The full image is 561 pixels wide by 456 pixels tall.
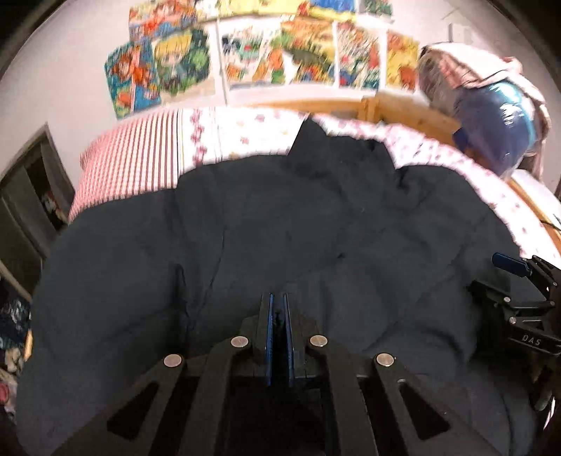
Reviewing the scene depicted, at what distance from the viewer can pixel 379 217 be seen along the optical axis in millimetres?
288

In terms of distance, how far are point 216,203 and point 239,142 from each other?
17.2cm

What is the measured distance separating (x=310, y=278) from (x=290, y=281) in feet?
0.060

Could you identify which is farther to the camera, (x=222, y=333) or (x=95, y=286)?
(x=222, y=333)

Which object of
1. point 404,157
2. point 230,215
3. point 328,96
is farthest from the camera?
point 328,96

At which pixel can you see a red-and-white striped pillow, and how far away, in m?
(133, 158), 0.264 m

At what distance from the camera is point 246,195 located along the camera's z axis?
0.809ft

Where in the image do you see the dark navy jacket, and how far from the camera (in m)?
(281, 228), 0.228 m

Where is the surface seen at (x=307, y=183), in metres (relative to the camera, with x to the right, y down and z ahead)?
(0.042, -0.083, 0.285)

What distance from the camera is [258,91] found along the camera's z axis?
2.672 feet

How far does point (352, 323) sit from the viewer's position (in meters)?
0.158

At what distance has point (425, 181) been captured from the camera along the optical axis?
12.91 inches

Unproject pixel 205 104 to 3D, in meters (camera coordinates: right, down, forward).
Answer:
(-0.325, -0.644, 0.804)

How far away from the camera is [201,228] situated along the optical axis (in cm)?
20.1

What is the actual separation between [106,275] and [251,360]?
11.3 cm

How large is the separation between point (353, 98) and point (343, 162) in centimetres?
87.0

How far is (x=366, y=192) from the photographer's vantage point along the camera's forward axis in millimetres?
323

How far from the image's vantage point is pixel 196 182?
0.796ft

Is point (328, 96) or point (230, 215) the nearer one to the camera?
point (230, 215)
